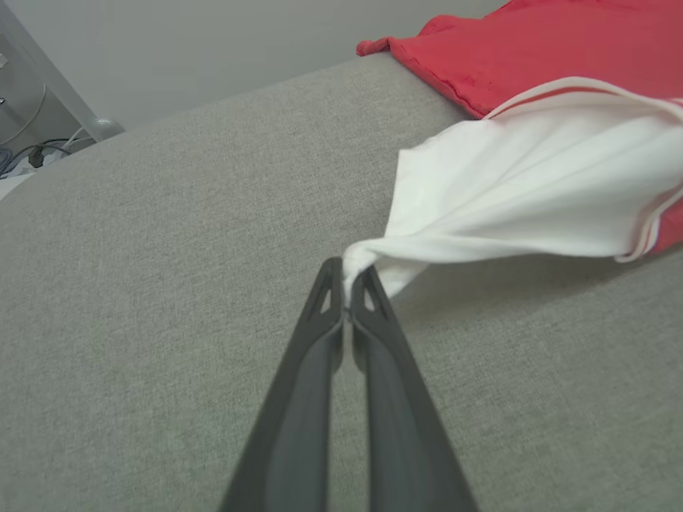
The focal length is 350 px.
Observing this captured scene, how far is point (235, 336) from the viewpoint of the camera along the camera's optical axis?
0.187 metres

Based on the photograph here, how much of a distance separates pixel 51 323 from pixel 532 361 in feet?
0.907

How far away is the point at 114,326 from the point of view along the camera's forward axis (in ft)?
0.661

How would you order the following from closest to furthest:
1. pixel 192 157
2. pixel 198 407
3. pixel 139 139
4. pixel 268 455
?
1. pixel 268 455
2. pixel 198 407
3. pixel 192 157
4. pixel 139 139

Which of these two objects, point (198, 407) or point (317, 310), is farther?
point (198, 407)

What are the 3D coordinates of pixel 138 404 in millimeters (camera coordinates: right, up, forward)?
(-105, -77, 176)

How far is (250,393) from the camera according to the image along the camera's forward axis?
17.2 cm

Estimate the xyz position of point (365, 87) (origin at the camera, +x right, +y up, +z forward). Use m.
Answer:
(0.020, 0.142, 0.285)

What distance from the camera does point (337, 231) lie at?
0.689 ft

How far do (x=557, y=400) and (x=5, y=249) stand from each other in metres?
0.382

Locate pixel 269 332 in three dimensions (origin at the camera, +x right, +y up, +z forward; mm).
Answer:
(-38, -41, 185)

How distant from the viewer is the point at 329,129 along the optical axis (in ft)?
0.849

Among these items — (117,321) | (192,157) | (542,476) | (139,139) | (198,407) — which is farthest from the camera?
(139,139)

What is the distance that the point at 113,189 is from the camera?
264mm

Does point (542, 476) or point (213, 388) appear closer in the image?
point (542, 476)

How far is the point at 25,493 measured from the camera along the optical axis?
16.3 cm

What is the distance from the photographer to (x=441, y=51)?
0.288m

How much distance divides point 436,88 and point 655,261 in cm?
18.3

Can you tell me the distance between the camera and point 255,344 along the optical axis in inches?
7.22

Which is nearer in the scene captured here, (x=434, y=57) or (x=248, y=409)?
(x=248, y=409)

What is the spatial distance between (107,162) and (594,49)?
16.03 inches

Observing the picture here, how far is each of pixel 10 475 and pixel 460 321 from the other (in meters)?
0.246

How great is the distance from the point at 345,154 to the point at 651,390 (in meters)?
0.209
